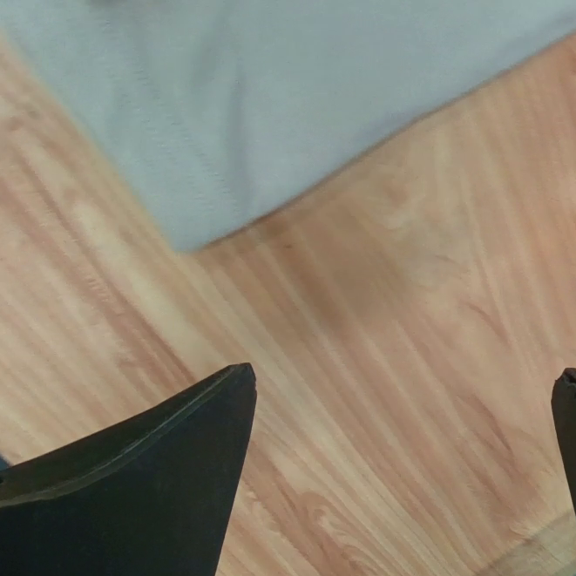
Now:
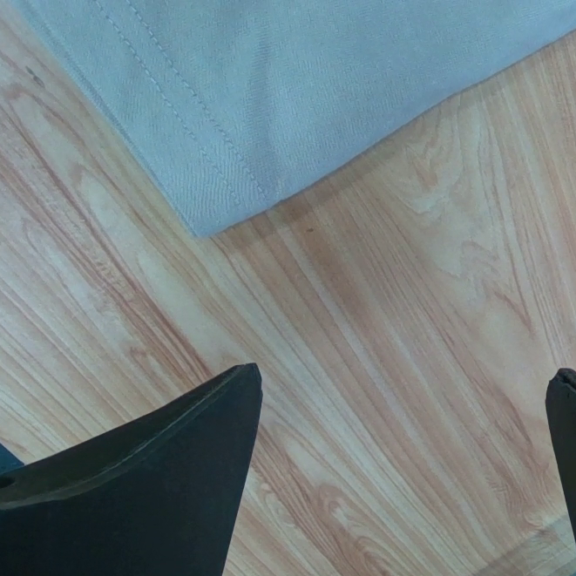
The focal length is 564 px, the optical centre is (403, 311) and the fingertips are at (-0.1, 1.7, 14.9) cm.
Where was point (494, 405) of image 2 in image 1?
[472, 414]
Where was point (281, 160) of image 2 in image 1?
[255, 181]
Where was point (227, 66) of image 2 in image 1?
[206, 97]
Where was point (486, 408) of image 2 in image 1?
[465, 416]
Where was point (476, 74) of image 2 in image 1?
[437, 100]
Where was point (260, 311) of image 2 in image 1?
[242, 324]
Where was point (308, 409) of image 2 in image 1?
[291, 419]
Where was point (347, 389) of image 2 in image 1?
[328, 399]
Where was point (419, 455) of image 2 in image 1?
[401, 463]
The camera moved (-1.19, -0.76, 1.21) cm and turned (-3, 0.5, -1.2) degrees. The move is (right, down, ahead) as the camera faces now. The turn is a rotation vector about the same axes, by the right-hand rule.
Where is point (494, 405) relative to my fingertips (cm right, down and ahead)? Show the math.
In image 1: (472, 414)
Lens distortion: small
Corrected for the turn = (472, 414) rotated by (3, -0.5, 1.2) degrees = (465, 385)
Parallax in x = 465 - 494 = -29 px
Pixels from centre = 465 - 403 = 62 px
Depth = (focal length * move right - pixels from centre * move ahead) / parallax = (564 * (-1.19) - 62 * 1.21) / (-29) = (-671.16 - 75.02) / (-29) = -746.18 / (-29) = 25.7 cm
Right of the camera = (x - centre x) * depth / focal length = (494 - 403) * 25.7 / 564 = 4.1 cm
Down from the camera = (y - centre y) * depth / focal length = (405 - 311) * 25.7 / 564 = 4.3 cm
Offset = (right, down, depth) - fingertips = (4.1, 4.3, 25.7) - (-0.1, 1.7, 14.9) = (4.2, 2.6, 10.8) cm
Would the fingertips close on that exact spot? no
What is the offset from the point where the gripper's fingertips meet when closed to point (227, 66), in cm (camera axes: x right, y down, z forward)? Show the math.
In image 1: (206, 97)
Lens distortion: small
Corrected for the turn = (206, 97) rotated by (3, -0.5, 1.2) degrees = (201, 57)
Parallax in x = 201 - 227 = -26 px
Pixels from centre = 201 - 403 = -202 px
Depth = (focal length * move right - pixels from centre * move ahead) / parallax = (564 * (-1.19) - (-202) * 1.21) / (-26) = (-671.16 - (-244.42)) / (-26) = -426.74 / (-26) = 16.4 cm
Right of the camera = (x - centre x) * depth / focal length = (227 - 403) * 16.4 / 564 = -5.1 cm
Down from the camera = (y - centre y) * depth / focal length = (66 - 311) * 16.4 / 564 = -7.1 cm
Offset = (right, down, depth) - fingertips = (-5.1, -7.1, 16.4) - (-0.1, 1.7, 14.9) = (-5.0, -8.8, 1.5) cm
Would the fingertips close on that exact spot? no
